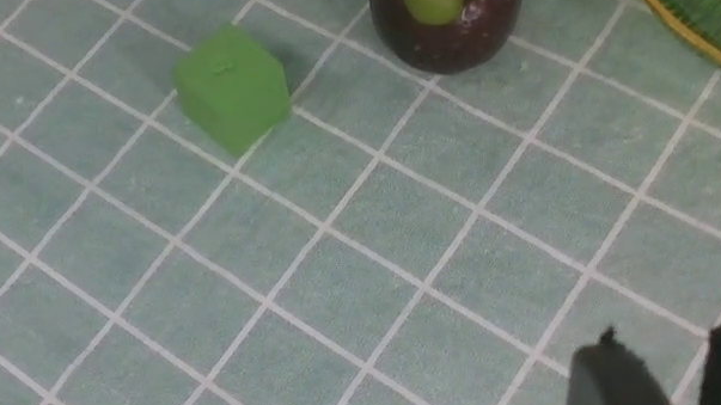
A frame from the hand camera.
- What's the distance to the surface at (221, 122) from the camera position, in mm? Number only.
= 444
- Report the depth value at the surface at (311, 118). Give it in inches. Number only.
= 18.4
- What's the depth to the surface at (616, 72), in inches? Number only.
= 18.5
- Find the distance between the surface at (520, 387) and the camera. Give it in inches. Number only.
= 16.1
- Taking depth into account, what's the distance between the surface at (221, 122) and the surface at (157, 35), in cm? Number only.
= 7.6
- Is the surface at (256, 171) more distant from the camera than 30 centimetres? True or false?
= true
